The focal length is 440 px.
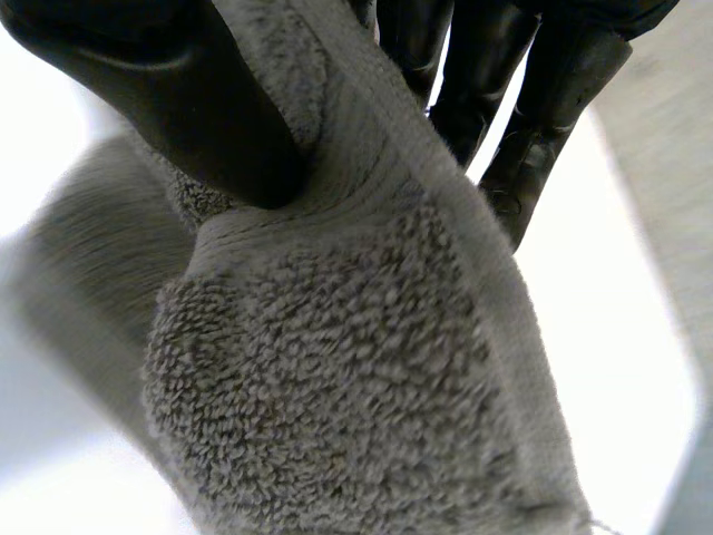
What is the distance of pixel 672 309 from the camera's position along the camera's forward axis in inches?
22.77

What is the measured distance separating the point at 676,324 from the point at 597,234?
0.20m

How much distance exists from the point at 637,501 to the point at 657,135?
0.42m

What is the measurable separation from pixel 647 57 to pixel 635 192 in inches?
6.48

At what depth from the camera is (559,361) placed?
37.3 cm

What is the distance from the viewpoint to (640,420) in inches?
17.37

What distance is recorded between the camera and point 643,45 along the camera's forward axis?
0.53 m

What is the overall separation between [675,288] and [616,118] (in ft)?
0.78

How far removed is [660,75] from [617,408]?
40.0cm

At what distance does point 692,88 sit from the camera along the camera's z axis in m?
0.51

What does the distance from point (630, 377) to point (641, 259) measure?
0.18 meters

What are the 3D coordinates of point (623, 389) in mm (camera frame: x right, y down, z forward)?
(271, 126, 435)

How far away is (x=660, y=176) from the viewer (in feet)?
1.81

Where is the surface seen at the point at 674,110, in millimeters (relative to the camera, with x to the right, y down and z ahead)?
(389, -185, 525)

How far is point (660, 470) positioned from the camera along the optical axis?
0.45 meters

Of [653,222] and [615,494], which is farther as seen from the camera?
[653,222]

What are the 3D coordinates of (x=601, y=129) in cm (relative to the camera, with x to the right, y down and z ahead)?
(33.4, -18.0, 58.5)

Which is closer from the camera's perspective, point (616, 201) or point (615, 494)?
point (615, 494)

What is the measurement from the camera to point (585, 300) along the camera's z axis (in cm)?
43.1

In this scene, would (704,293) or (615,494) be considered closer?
(615,494)

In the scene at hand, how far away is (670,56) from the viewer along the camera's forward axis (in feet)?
1.69
